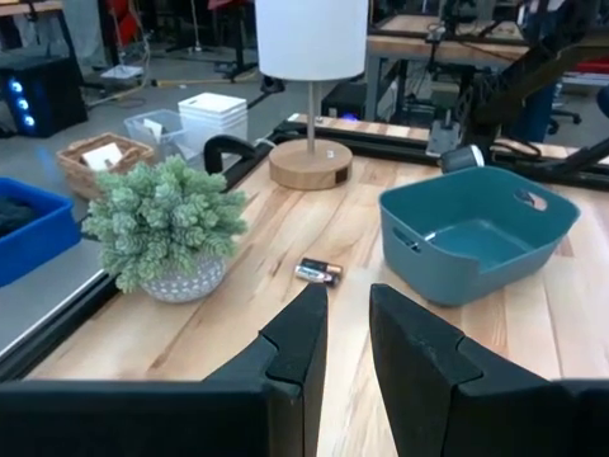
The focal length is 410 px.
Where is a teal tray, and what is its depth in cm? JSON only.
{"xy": [476, 224], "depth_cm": 55.7}
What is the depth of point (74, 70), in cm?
320.2
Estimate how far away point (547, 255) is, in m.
0.456
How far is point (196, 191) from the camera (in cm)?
38.8
